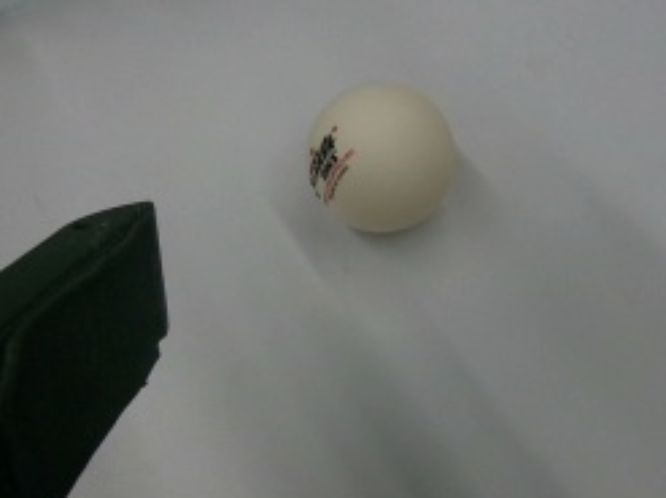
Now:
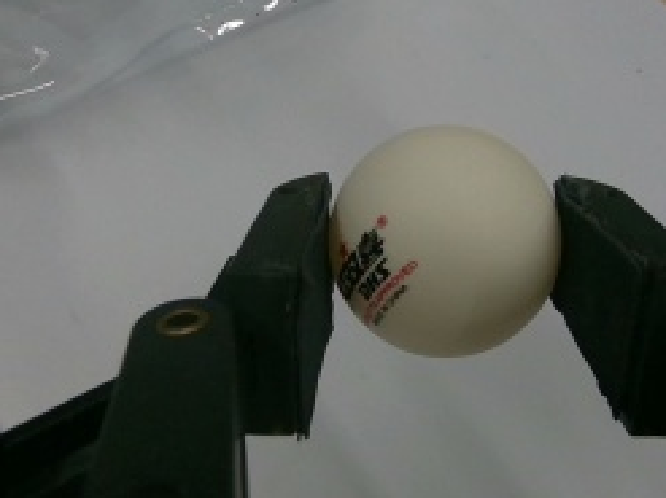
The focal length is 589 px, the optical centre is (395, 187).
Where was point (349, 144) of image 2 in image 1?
[344, 30]
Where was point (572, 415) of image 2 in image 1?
[593, 320]
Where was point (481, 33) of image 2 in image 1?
out of view
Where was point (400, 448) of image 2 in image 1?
[385, 347]
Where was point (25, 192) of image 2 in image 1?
out of view
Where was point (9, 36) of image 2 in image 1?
out of view
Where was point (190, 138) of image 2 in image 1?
[172, 26]
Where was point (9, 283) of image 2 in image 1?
out of view
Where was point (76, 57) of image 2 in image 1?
out of view
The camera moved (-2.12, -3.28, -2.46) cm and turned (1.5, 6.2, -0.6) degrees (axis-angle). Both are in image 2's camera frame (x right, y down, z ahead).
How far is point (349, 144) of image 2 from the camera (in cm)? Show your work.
In image 1: (344, 30)
Lens distortion: small
Corrected for the turn = (344, 30) rotated by (-1.5, -6.2, 0.6) degrees = (281, 43)
Parallax in y = 43 - 144 = -101 px
Pixels from centre = 43 - 187 = -144 px
Depth = (focal length * move down - pixels from centre * move ahead) / parallax = (589 * (-3.28) - (-144) * (-2.46)) / (-101) = (-1931.92 - 354.24) / (-101) = -2286.16 / (-101) = 22.6 cm
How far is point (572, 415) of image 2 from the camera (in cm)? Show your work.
In image 1: (593, 320)
Lens distortion: small
Corrected for the turn = (593, 320) rotated by (-1.5, -6.2, 0.6) degrees = (524, 334)
Parallax in y = 334 - 415 = -81 px
Pixels from centre = 334 - 187 = 147 px
Depth = (focal length * move down - pixels from centre * move ahead) / parallax = (589 * (-3.28) - 147 * (-2.46)) / (-81) = (-1931.92 - (-361.62)) / (-81) = -1570.3 / (-81) = 19.4 cm
